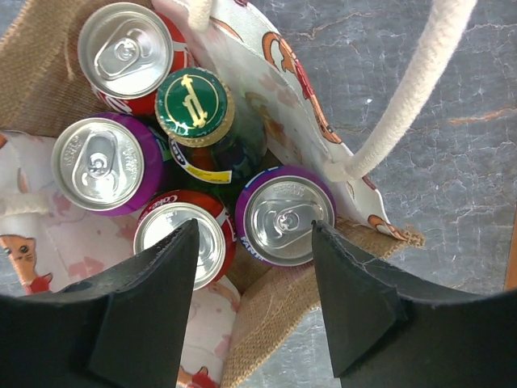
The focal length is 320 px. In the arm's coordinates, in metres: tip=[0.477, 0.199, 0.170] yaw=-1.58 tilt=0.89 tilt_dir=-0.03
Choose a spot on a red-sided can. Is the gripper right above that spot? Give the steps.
Red-sided can: pixel (212, 244)
Where the gripper would land: (253, 223)
Error right in the picture ≈ -0.024 m
Error up in the picture ≈ -0.011 m
Picture right, in the arm's axes = (cos(yaw), sin(yaw)) = (cos(-1.58), sin(-1.58)) = (-0.009, -1.000)
Picture up, in the arm's axes = (-sin(yaw), cos(yaw)) = (1.000, -0.009)
Move = error right × picture right + error up × picture up = -0.024 × (-0.009, -1.000) + (-0.011) × (1.000, -0.009) = (-0.011, 0.024) m
Goal = tip + move = (0.477, 0.199) + (-0.011, 0.024) = (0.466, 0.223) m
Distance to move = √((-0.011)² + 0.024²) = 0.026 m
Lined up (within 0.02 m)? 0.026 ≥ 0.02, so no
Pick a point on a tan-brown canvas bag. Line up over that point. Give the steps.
Tan-brown canvas bag: pixel (266, 340)
Where the gripper would land: (253, 223)
Error right in the picture ≈ 0.007 m
Error up in the picture ≈ -0.059 m
Picture right, in the arm's axes = (cos(yaw), sin(yaw)) = (cos(-1.58), sin(-1.58)) = (-0.009, -1.000)
Picture up, in the arm's axes = (-sin(yaw), cos(yaw)) = (1.000, -0.009)
Move = error right × picture right + error up × picture up = 0.007 × (-0.009, -1.000) + (-0.059) × (1.000, -0.009) = (-0.059, -0.006) m
Goal = tip + move = (0.477, 0.199) + (-0.059, -0.006) = (0.418, 0.193) m
Distance to move = √((-0.059)² + (-0.006)²) = 0.059 m
Lined up already (within 0.02 m)? 0.059 ≥ 0.02, so no
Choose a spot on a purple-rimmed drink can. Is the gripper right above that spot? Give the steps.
Purple-rimmed drink can: pixel (282, 217)
Where the gripper would land: (253, 223)
Error right in the picture ≈ 0.017 m
Error up in the picture ≈ 0.004 m
Picture right, in the arm's axes = (cos(yaw), sin(yaw)) = (cos(-1.58), sin(-1.58)) = (-0.009, -1.000)
Picture up, in the arm's axes = (-sin(yaw), cos(yaw)) = (1.000, -0.009)
Move = error right × picture right + error up × picture up = 0.017 × (-0.009, -1.000) + 0.004 × (1.000, -0.009) = (0.004, -0.017) m
Goal = tip + move = (0.477, 0.199) + (0.004, -0.017) = (0.481, 0.182) m
Distance to move = √(0.004² + (-0.017)²) = 0.017 m
Lined up (within 0.02 m)? 0.017 < 0.02, so yes
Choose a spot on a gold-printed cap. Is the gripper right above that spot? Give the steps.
Gold-printed cap: pixel (193, 104)
Where the gripper would land: (253, 223)
Error right in the picture ≈ -0.021 m
Error up in the picture ≈ 0.048 m
Picture right, in the arm's axes = (cos(yaw), sin(yaw)) = (cos(-1.58), sin(-1.58)) = (-0.009, -1.000)
Picture up, in the arm's axes = (-sin(yaw), cos(yaw)) = (1.000, -0.009)
Move = error right × picture right + error up × picture up = -0.021 × (-0.009, -1.000) + 0.048 × (1.000, -0.009) = (0.048, 0.021) m
Goal = tip + move = (0.477, 0.199) + (0.048, 0.021) = (0.525, 0.220) m
Distance to move = √(0.048² + 0.021²) = 0.052 m
Lined up (within 0.02 m)? 0.052 ≥ 0.02, so no
